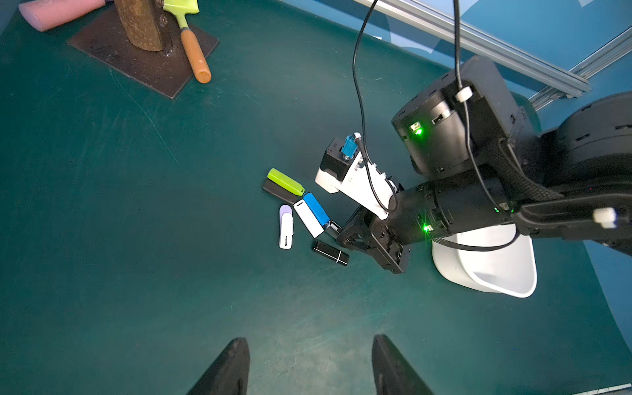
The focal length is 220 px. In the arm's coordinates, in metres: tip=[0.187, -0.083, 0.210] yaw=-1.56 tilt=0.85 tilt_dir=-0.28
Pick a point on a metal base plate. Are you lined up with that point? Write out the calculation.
Metal base plate: pixel (161, 71)
Where the gripper would land, going straight down: (263, 303)
Error right in the image ≈ -0.168 m
Error up in the image ≈ 0.295 m
Image right, in the arm's axes = (cos(yaw), sin(yaw)) = (cos(-1.56), sin(-1.56)) = (0.011, -1.000)
Image up, in the arm's axes = (-sin(yaw), cos(yaw)) = (1.000, 0.011)
Move = error right × image right + error up × image up = -0.168 × (0.011, -1.000) + 0.295 × (1.000, 0.011) = (0.293, 0.171) m
Target = tip + move = (0.187, -0.083) + (0.293, 0.171) = (0.480, 0.088) m
Distance to move = √(0.293² + 0.171²) = 0.339 m
Lined up (within 0.02 m)? 0.339 ≥ 0.02, so no
